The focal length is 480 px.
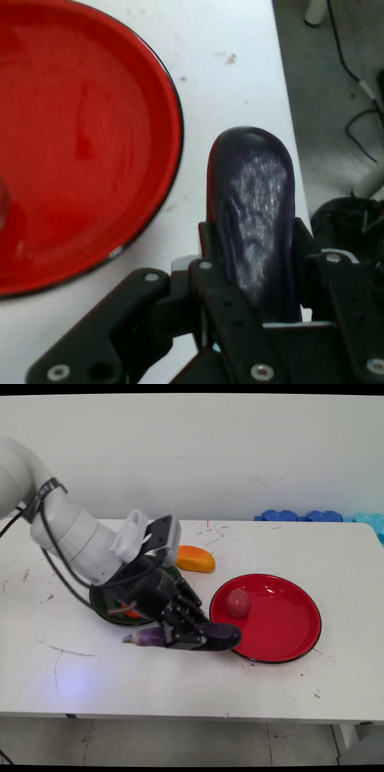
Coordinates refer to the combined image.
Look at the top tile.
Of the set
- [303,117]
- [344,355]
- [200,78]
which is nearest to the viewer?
[344,355]

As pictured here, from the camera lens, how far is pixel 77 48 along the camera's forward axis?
38.8cm

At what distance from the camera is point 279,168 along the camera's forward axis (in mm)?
191

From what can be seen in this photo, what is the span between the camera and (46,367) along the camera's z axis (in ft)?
0.34

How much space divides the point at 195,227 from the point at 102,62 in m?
0.15

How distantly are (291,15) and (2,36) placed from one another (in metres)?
1.02

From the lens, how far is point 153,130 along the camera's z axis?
375mm

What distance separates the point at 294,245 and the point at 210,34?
292mm

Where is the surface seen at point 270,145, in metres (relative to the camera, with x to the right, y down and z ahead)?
(0.031, -0.019, 0.195)

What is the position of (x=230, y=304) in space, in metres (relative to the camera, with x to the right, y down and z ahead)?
(0.010, 0.028, 0.122)

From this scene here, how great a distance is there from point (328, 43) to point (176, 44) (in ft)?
3.02

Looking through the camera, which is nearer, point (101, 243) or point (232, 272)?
point (232, 272)

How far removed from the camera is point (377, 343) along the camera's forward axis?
104 mm

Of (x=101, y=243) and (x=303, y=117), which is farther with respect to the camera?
(x=303, y=117)

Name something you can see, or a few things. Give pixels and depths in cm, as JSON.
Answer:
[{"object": "plate", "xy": [77, 120], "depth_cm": 38.1}, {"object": "eggplant", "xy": [258, 232], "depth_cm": 17.9}]

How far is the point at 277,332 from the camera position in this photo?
11.9 cm

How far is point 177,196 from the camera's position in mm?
373

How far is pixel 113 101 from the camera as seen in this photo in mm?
384
